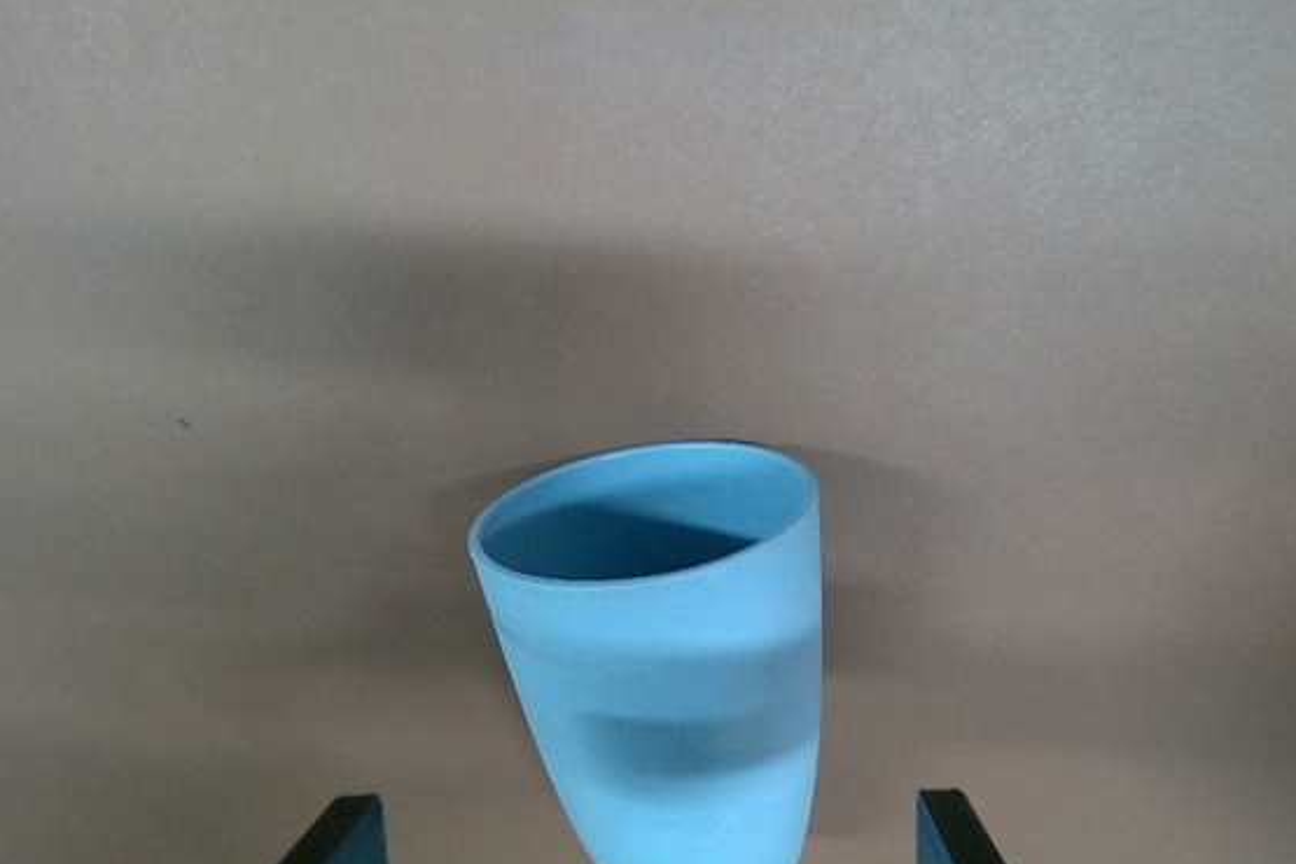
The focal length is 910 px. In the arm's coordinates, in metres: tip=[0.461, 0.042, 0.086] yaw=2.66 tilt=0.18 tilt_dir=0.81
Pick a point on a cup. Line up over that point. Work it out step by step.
Cup: pixel (685, 746)
Where the gripper would land: (669, 712)
Error right in the picture ≈ 0.003 m
Error up in the picture ≈ -0.010 m
Picture right, in the arm's axes = (cos(yaw), sin(yaw)) = (cos(2.66), sin(2.66)) = (-0.886, 0.463)
Picture up, in the arm's axes = (-sin(yaw), cos(yaw)) = (-0.463, -0.886)
Move = error right × picture right + error up × picture up = 0.003 × (-0.886, 0.463) + (-0.010) × (-0.463, -0.886) = (0.002, 0.010) m
Target = tip + move = (0.461, 0.042) + (0.002, 0.010) = (0.463, 0.052) m
Distance to move = √(0.002² + 0.010²) = 0.010 m
Already lined up (within 0.02 m)? 0.010 < 0.02, so yes
